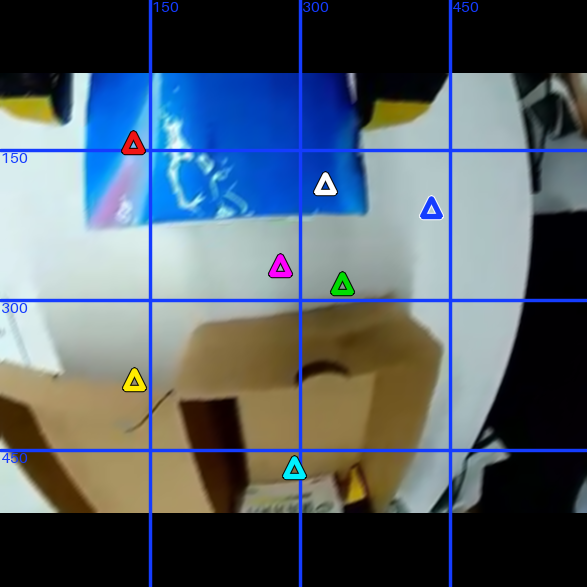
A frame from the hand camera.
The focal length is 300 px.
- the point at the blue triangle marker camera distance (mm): 231
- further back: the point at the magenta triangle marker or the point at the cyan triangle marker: point at the cyan triangle marker
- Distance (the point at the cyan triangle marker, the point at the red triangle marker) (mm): 341
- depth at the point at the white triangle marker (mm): 86
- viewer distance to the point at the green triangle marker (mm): 236
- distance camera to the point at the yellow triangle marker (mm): 235
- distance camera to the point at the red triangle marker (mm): 70
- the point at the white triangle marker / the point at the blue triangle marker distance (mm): 187
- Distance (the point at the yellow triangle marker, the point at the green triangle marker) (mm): 199
